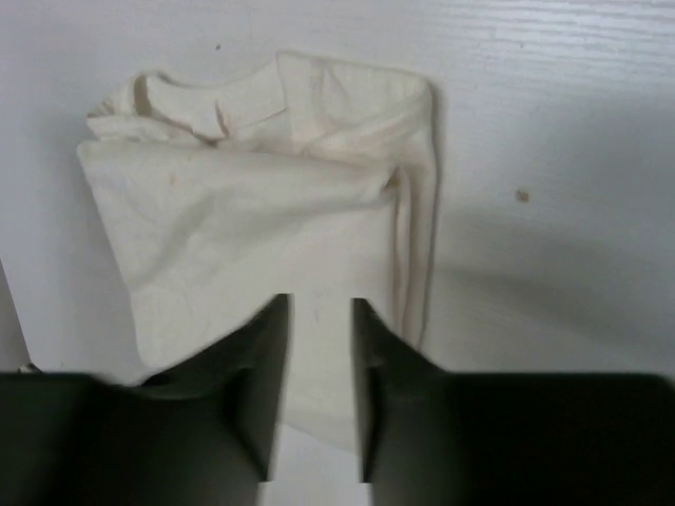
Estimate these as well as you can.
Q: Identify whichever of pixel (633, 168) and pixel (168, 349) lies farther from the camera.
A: pixel (168, 349)
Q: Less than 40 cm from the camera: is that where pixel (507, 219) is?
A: yes
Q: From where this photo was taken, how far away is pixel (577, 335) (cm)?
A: about 20.4 cm
